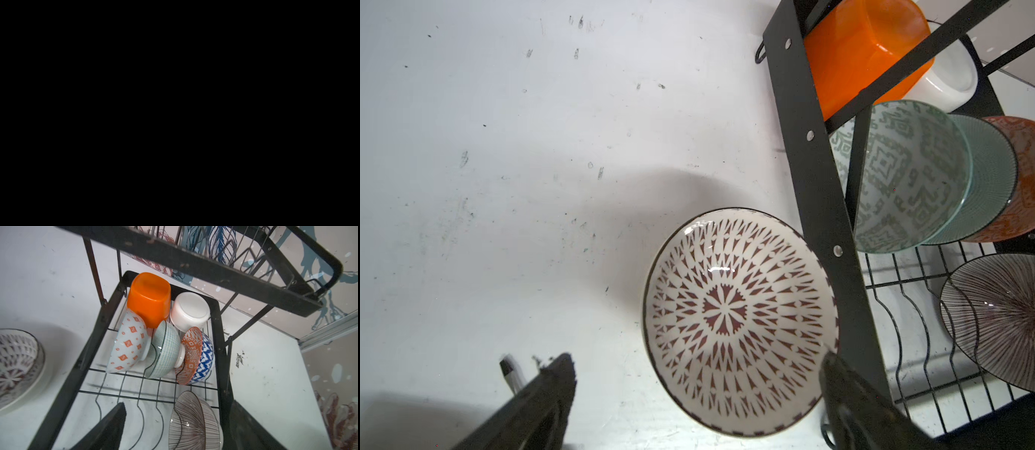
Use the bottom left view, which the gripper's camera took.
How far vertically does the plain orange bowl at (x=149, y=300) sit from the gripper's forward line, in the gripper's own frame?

The plain orange bowl at (x=149, y=300) is 0.031 m up.

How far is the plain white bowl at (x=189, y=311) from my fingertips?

Distance is 0.251 m.

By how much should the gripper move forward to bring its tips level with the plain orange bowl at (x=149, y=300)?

About 0.210 m.

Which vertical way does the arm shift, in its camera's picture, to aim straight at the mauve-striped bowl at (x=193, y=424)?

Shift down.

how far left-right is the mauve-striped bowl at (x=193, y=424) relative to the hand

That's 0.031 m to the right.

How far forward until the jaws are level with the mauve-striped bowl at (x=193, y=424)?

Approx. 0.082 m.

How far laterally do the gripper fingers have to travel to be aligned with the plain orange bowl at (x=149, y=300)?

0.058 m to the left, roughly.

